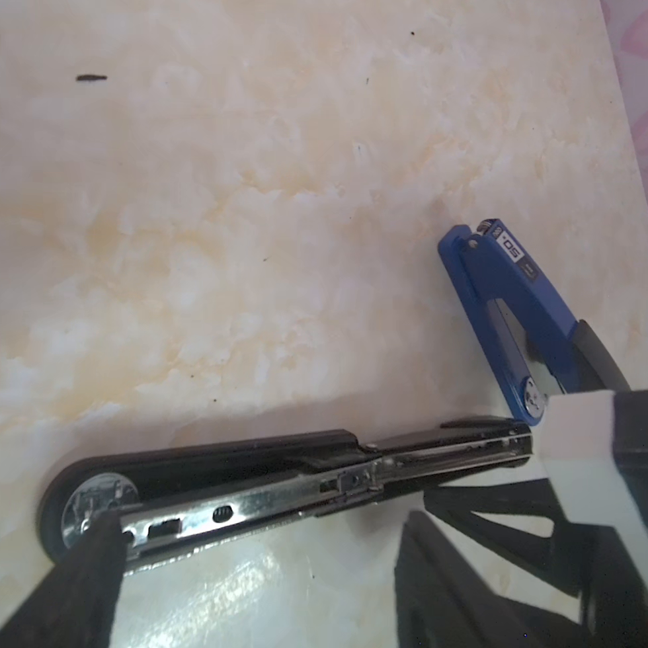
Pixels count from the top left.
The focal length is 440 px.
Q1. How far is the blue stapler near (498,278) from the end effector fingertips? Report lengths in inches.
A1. around 10.1 in

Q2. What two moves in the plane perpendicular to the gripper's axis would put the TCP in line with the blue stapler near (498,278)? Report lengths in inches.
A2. right: 6.3 in, down: 1.6 in

